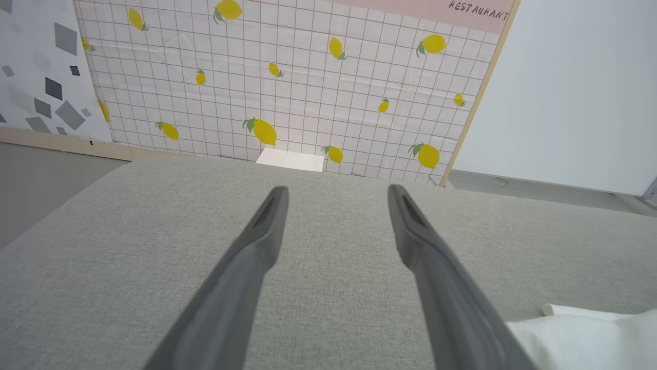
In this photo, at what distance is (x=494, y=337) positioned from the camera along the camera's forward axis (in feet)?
0.180

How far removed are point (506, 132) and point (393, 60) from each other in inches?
24.75

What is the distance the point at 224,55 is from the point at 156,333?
0.781 m

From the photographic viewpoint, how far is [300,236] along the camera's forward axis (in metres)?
0.276

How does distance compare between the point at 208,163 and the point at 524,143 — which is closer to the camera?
the point at 208,163

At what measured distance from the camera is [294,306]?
0.676ft

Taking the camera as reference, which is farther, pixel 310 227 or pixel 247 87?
pixel 247 87

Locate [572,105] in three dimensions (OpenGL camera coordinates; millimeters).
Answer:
(972, 276, -959)

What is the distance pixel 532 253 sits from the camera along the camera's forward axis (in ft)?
0.960

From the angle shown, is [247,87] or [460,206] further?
[247,87]

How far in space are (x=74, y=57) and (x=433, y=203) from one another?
112.7 centimetres

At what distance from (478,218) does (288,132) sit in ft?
2.217

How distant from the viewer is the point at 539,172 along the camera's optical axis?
1.119 meters

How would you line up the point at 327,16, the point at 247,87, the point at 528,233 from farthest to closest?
the point at 247,87
the point at 327,16
the point at 528,233

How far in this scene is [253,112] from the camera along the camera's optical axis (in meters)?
0.854

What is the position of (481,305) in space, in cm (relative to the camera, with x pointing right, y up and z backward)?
(3.8, -3.3, -6.1)

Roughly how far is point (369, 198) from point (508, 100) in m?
0.941

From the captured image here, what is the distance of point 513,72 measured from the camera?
0.909 metres

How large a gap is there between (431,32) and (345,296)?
0.774 meters

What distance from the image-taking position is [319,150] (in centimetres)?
92.1

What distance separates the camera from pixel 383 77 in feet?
2.569

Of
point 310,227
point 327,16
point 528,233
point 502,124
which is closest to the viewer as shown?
point 310,227

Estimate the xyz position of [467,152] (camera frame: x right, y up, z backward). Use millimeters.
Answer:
(604, 96, -1080)
